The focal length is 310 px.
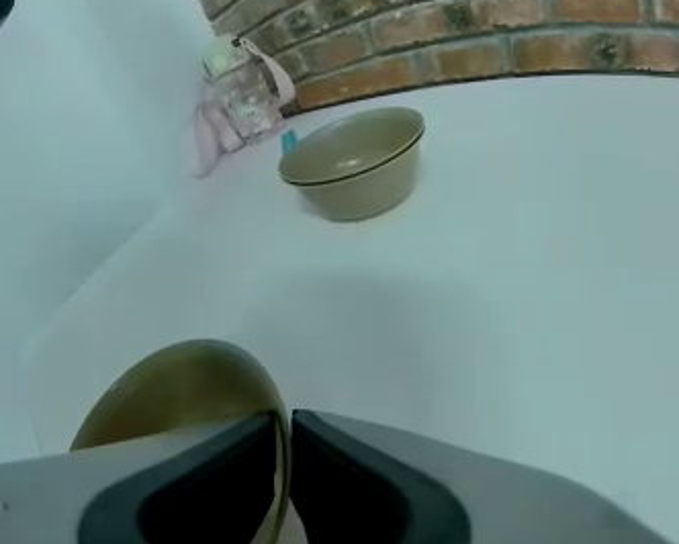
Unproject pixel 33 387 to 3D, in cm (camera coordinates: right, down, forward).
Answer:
(-34.0, 13.8, 23.6)

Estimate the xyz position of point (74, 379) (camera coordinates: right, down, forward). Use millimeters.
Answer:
(-251, 108, 223)

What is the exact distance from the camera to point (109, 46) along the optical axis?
0.343 m

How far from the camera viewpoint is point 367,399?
5.80 inches

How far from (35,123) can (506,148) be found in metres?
0.595

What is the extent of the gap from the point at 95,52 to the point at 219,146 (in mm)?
272

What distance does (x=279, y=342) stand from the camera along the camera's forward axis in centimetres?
18.8

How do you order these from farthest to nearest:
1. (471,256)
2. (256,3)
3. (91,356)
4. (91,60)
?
(256,3) > (91,60) > (91,356) > (471,256)

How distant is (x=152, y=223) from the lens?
427mm

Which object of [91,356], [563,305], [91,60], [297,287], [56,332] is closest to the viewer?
[563,305]

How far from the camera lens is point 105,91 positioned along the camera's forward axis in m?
0.358

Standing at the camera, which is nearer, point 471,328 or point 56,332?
point 471,328

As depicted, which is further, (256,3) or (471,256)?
(256,3)

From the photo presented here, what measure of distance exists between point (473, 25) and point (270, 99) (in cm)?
33.2

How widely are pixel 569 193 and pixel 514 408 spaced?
0.525 ft

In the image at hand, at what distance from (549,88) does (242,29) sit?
502 mm

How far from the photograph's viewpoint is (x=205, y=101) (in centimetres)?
48.6

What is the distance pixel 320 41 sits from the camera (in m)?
0.428

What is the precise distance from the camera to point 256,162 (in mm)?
437

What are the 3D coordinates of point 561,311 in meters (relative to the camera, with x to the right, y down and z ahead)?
(0.114, 0.021, 0.145)

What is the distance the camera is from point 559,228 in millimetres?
180

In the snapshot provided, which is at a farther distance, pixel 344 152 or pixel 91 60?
pixel 91 60

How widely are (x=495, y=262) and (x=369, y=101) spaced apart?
394 millimetres
